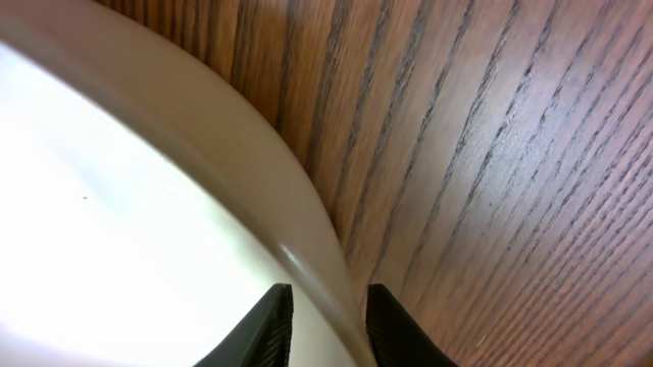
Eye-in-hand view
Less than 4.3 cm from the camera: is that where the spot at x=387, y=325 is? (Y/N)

N.

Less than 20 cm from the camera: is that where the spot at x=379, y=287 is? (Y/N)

Y.

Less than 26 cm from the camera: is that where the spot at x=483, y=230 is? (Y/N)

Y.

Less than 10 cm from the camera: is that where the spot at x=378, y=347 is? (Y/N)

Y.

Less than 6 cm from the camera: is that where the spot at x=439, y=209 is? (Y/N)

N.

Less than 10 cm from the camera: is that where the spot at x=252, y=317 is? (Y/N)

Y.

